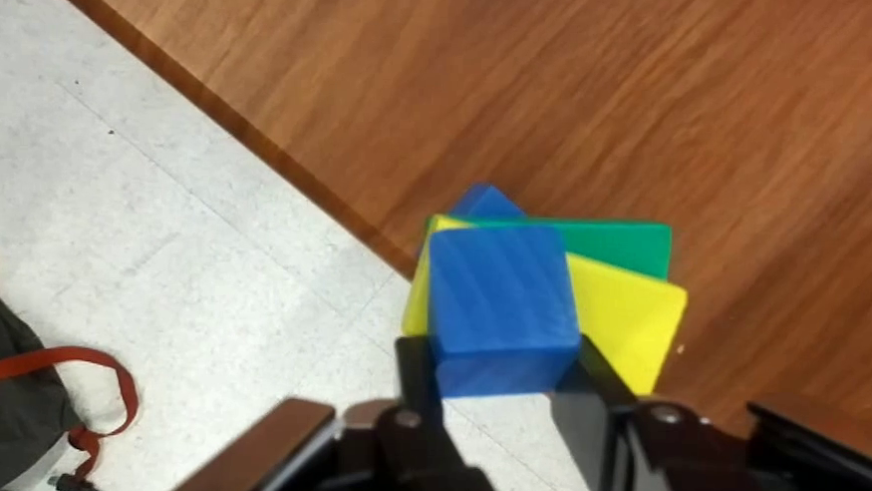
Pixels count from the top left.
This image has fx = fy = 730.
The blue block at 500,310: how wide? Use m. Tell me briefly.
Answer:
The width of the blue block at 500,310 is 0.031 meters.
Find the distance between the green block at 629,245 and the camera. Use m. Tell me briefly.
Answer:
The camera is separated from the green block at 629,245 by 0.173 meters.
